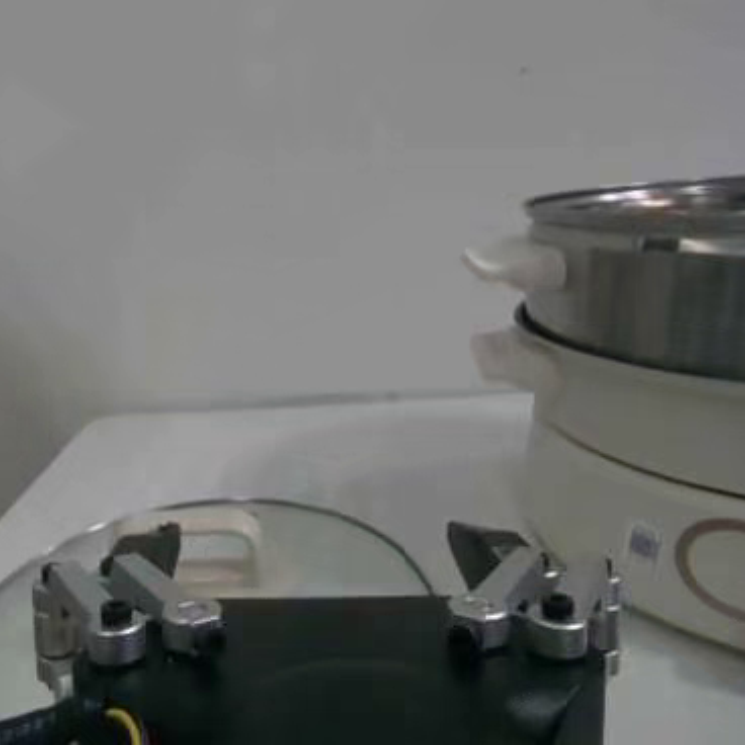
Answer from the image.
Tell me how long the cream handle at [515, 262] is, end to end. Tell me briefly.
I make the cream handle at [515, 262] about 2.1 inches.

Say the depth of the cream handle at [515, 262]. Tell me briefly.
Somewhere near 14.6 inches.

